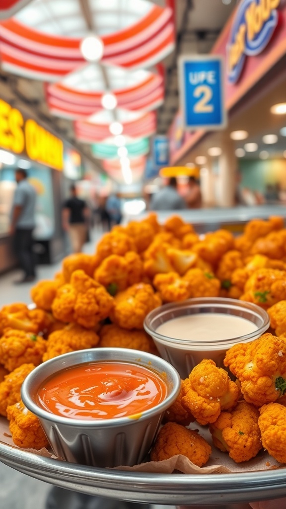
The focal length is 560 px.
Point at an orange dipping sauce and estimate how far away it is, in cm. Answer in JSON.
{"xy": [102, 391], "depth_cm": 25.9}
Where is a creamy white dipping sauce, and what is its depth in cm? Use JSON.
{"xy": [206, 327], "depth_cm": 32.6}
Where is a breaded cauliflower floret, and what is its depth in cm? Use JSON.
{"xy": [208, 391], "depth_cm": 24.9}
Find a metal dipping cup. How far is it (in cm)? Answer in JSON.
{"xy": [106, 430], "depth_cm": 22.7}
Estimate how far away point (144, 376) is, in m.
0.269
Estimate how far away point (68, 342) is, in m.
0.304
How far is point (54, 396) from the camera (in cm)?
25.6
